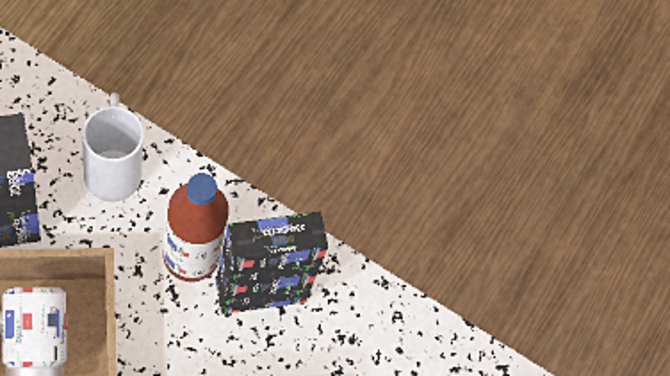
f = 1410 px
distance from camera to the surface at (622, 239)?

around 2.48 m

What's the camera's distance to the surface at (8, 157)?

around 1.39 m

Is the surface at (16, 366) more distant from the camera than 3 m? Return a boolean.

false

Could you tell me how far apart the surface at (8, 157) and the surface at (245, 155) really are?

around 1.06 m

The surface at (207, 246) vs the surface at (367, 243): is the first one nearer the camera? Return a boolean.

true

